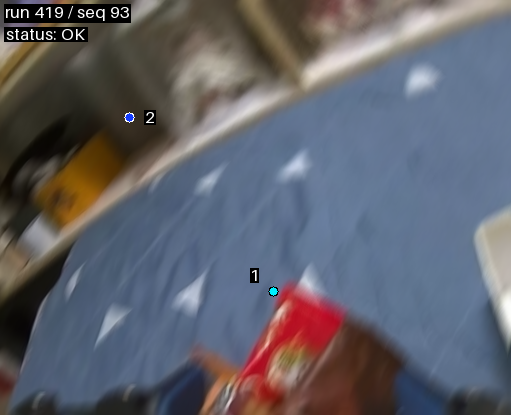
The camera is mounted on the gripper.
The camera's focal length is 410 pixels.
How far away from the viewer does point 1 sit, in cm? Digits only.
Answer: 28.0
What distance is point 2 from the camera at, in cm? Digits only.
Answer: 83.8
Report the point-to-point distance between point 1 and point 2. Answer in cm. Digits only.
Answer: 67.4
